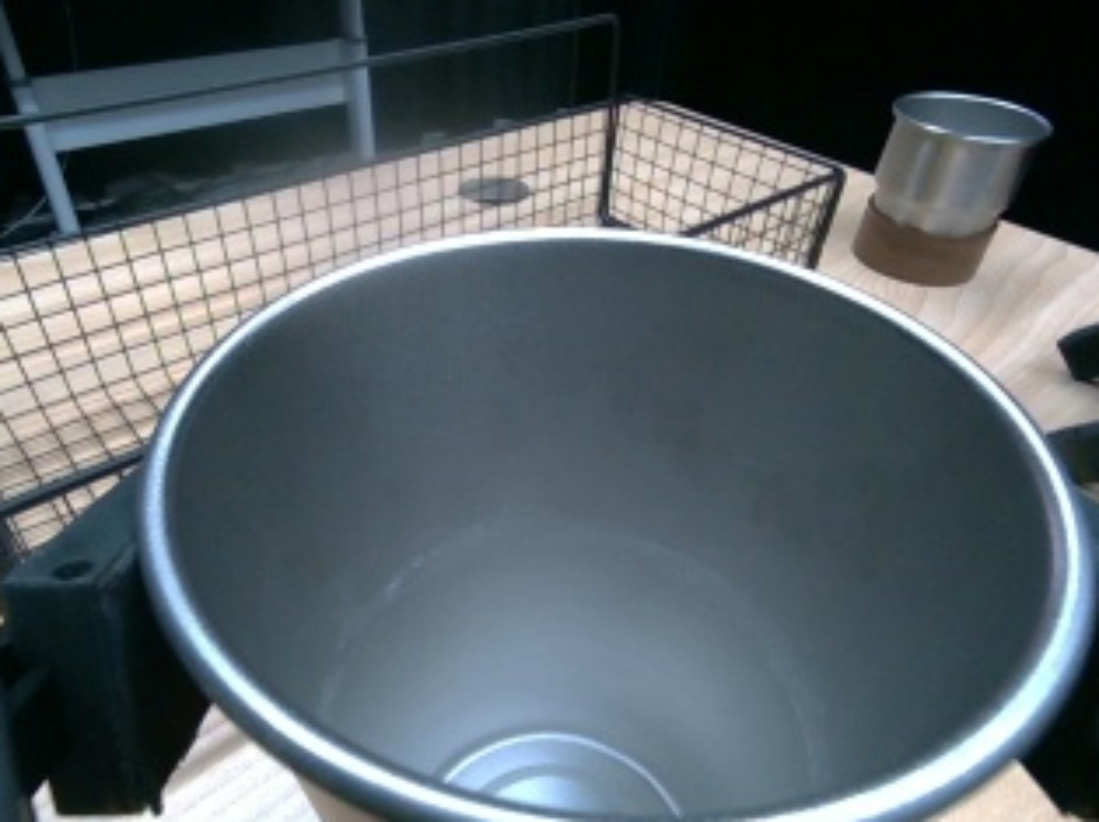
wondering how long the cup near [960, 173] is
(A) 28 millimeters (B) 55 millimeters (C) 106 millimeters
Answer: (C)
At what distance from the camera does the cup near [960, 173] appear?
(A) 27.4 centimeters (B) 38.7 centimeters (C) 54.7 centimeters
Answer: (B)
